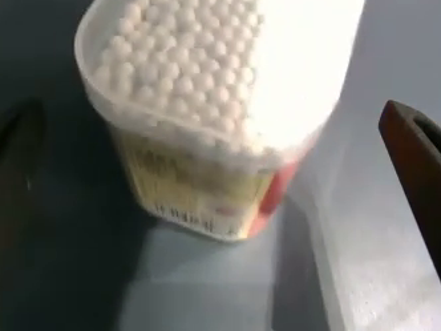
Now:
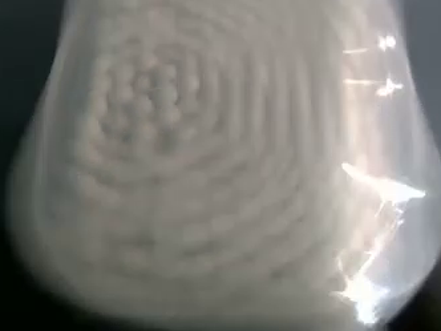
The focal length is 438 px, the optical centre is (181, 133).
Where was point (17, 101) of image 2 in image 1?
[41, 32]
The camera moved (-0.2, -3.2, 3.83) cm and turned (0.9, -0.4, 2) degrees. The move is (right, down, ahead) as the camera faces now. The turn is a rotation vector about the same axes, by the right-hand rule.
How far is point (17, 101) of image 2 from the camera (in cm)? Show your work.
In image 1: (41, 32)
Lens distortion: small
Corrected for the turn = (41, 32) rotated by (-0.9, 0.4, -2) degrees = (42, 44)
Shift in y = 44 - 101 = -57 px
Pixels from centre = 44 - 133 = -89 px
Depth = (focal length × move down - pixels from centre × move ahead) / shift = (438 × (-3.2) - (-89) × 3.83) / (-57) = (-1401.6 - (-340.87)) / (-57) = -1060.73 / (-57) = 18.6 cm
